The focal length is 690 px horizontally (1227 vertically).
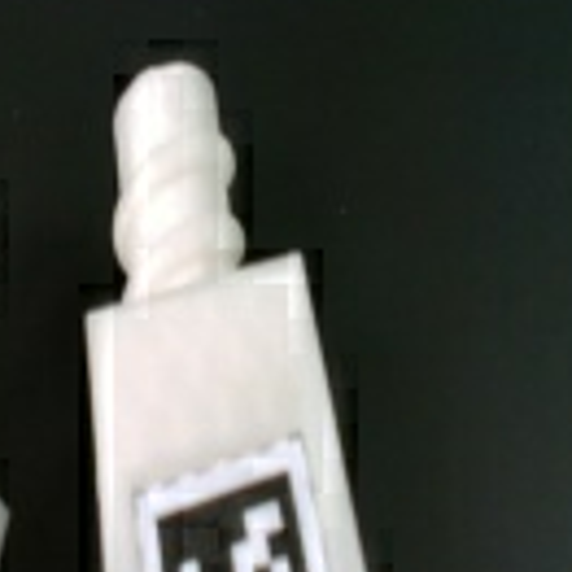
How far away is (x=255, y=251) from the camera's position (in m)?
0.16

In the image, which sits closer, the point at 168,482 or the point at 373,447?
the point at 168,482

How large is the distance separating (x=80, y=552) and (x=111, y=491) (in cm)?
3.6

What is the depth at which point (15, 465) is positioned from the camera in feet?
0.43

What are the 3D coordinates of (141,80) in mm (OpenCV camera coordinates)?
(-26, -21, 124)

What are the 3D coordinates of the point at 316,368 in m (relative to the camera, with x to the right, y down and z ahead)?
(0.005, 0.007, 0.106)

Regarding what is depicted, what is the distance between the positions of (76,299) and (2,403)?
0.79 inches

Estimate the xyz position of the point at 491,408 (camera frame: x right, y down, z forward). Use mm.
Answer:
(43, 15, 149)

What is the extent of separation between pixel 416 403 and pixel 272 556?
0.06 meters

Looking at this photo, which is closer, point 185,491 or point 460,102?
point 185,491

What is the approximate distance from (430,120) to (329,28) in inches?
1.15

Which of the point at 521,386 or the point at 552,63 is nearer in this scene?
the point at 521,386

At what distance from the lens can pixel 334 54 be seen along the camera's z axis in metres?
0.18

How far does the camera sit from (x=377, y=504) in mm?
138

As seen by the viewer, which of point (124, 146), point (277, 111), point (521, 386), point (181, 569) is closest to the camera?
point (181, 569)

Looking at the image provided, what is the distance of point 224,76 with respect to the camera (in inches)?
6.85

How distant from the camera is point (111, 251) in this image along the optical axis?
152mm

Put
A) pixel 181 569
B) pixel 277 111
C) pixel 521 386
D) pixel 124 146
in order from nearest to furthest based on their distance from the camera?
pixel 181 569 → pixel 124 146 → pixel 521 386 → pixel 277 111

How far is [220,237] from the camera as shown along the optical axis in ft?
0.39

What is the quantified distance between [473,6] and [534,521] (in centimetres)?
8.5

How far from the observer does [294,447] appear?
10.1 centimetres

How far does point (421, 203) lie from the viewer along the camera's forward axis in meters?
0.17
